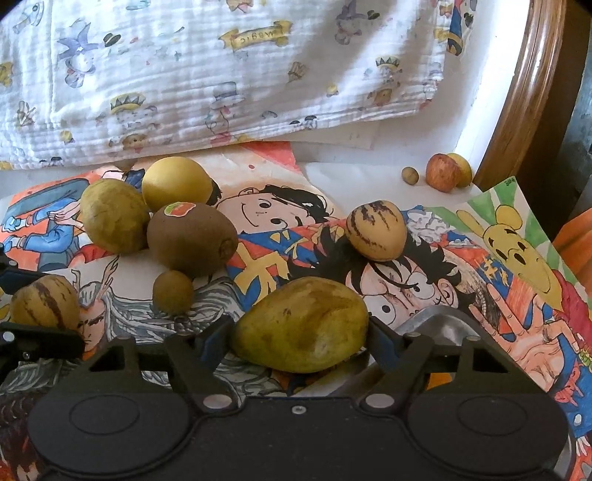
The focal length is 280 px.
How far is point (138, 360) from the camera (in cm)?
7.4
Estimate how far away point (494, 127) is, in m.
0.377
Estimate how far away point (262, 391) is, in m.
0.137
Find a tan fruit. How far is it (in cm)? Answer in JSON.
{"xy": [374, 226], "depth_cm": 21.4}
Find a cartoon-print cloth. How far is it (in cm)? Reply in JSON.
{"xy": [120, 79], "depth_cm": 18.2}
